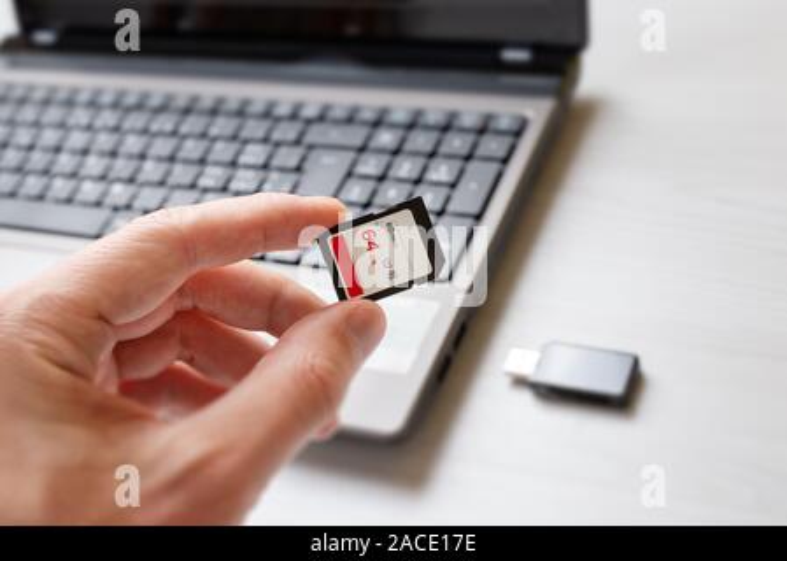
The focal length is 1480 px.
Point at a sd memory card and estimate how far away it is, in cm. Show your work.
Position in the image: (382, 251)
Opposite edges: (328, 267), (435, 237)
Apparent span = √((435 - 328)² + (267 - 237)²) = 111 px
True span ≈ 3.3 cm
Distance from the camera = focal length · true span / apparent span = 1480 · 3.3 / 111 = 44.0 cm
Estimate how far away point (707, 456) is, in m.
0.436
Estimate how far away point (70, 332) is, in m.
0.417
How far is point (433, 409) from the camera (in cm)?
46.6
